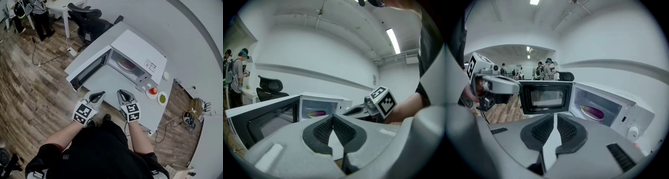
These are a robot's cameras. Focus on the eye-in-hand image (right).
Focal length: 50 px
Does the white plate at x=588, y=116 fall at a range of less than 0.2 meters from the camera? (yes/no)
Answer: No
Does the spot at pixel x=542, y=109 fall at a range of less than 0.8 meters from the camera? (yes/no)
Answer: Yes
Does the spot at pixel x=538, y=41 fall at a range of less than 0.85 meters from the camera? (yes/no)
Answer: No
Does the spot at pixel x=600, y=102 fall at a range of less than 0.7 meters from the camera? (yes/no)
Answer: Yes
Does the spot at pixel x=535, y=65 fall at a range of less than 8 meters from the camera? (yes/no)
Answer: Yes
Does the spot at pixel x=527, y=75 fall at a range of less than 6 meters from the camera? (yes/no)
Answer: Yes
